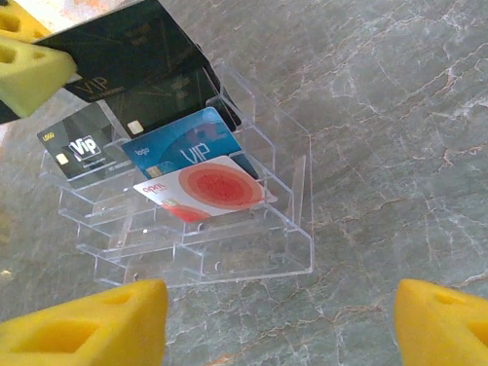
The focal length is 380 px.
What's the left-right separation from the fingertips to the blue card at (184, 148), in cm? 6.1 cm left, approximately.
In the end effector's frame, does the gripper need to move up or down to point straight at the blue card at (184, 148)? To aim directly at the blue card at (184, 148), the end effector must shift, in its own frame, down.
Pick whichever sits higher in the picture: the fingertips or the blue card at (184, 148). In the picture, the blue card at (184, 148) appears higher than the fingertips.
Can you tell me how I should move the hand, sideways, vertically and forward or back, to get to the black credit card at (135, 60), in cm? Shift 7.7 cm left, 2.9 cm up and 13.4 cm forward.
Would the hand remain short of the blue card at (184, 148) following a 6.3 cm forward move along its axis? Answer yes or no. yes
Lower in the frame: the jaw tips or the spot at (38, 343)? The spot at (38, 343) is lower in the frame.
